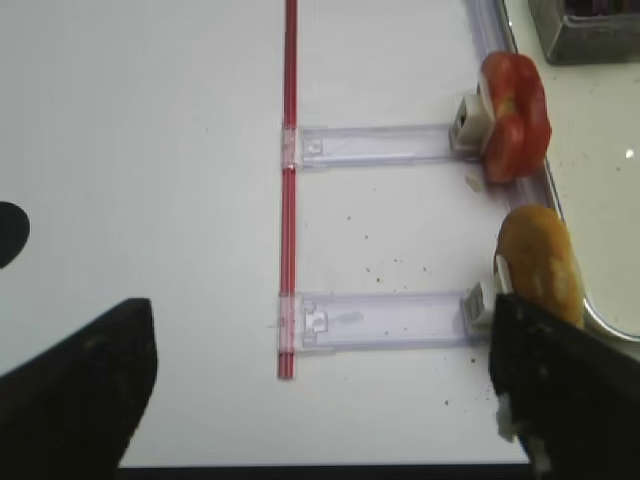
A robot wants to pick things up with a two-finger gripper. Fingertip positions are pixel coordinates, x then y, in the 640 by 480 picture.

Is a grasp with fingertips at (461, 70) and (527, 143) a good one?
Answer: No

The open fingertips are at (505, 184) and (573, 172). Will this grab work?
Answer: No

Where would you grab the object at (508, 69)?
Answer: [[442, 124], [552, 122]]

